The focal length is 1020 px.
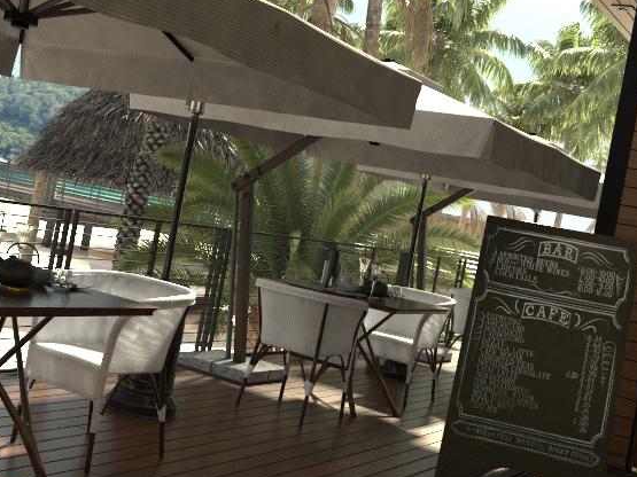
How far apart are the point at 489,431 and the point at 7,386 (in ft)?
8.30

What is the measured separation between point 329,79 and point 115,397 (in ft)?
8.30

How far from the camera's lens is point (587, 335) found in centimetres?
523

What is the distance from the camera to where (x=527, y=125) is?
184ft

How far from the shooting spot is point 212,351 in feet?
24.5

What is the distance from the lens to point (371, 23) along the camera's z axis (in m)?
21.7

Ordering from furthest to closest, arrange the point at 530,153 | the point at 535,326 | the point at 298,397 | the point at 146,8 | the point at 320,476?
the point at 298,397, the point at 530,153, the point at 535,326, the point at 320,476, the point at 146,8

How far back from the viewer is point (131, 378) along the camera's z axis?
5400 millimetres

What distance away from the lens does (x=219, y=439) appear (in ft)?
17.2

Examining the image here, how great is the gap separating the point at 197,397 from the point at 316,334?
2.75ft

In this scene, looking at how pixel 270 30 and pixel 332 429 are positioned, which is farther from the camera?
pixel 332 429

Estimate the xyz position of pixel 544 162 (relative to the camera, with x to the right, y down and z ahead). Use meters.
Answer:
(1.32, -0.45, 6.12)

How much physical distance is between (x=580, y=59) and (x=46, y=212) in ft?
80.9

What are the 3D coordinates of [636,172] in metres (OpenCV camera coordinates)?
(1.97, -0.42, 6.59)

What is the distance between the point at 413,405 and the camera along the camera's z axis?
7435 millimetres

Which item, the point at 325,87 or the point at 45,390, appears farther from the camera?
the point at 45,390

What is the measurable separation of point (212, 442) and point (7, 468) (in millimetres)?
1343

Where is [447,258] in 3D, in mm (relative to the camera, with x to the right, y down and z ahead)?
(1516, 233, 12374)

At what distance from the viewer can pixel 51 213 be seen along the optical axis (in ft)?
123

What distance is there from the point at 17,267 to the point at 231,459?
5.45 feet

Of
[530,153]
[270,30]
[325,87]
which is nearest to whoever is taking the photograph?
[270,30]

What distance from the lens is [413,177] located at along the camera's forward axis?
906 centimetres

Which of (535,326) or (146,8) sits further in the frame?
(535,326)
